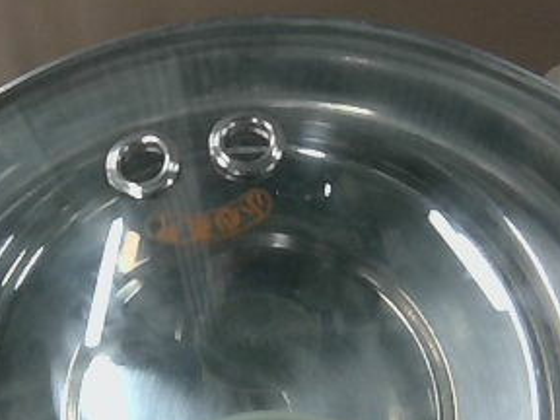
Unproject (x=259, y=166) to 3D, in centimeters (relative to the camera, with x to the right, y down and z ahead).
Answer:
(-0.6, -1.2, 25.0)

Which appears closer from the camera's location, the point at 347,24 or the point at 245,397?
the point at 347,24

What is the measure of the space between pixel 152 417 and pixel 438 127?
12.8 cm

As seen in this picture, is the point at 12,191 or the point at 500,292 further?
the point at 500,292

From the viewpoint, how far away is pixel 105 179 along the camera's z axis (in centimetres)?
24.2

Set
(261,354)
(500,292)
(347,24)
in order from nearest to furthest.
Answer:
(347,24) < (500,292) < (261,354)

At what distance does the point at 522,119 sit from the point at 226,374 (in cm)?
12.2

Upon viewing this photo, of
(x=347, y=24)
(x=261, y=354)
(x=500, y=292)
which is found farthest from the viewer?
(x=261, y=354)

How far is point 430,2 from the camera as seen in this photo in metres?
0.337

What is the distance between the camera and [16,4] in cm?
33.3

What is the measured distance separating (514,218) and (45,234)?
0.415 feet

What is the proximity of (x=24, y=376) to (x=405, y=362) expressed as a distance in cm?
11.8

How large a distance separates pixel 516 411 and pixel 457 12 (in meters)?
0.148

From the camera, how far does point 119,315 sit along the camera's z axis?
272 millimetres

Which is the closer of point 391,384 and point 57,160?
point 57,160

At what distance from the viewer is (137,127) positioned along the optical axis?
0.758 ft

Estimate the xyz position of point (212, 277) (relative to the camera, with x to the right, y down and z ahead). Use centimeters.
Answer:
(-2.1, 2.1, 27.5)

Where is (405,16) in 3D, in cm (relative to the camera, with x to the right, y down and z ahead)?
(4.6, -7.1, 33.7)

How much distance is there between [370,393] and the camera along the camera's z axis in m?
0.288

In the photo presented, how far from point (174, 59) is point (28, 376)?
0.359ft

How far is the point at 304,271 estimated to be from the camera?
0.914 feet

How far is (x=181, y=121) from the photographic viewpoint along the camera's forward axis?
0.763 ft

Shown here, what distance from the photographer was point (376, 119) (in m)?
0.232
